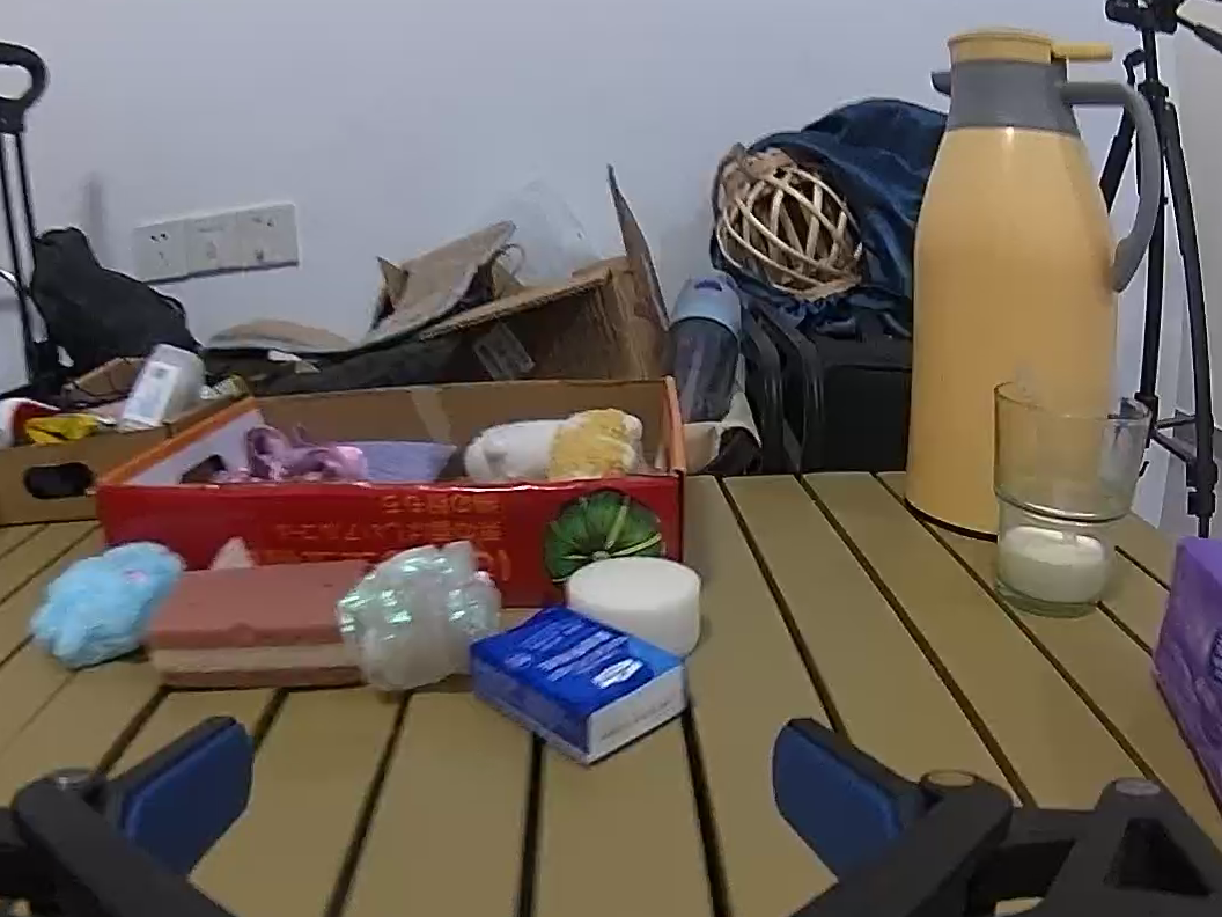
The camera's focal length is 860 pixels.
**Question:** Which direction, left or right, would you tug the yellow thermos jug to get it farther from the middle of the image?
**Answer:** right

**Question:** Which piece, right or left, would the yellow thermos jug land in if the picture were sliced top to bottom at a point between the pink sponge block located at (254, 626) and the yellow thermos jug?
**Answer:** right

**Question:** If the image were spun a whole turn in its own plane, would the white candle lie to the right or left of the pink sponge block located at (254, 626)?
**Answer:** right

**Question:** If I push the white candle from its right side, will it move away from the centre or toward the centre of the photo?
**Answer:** toward the centre

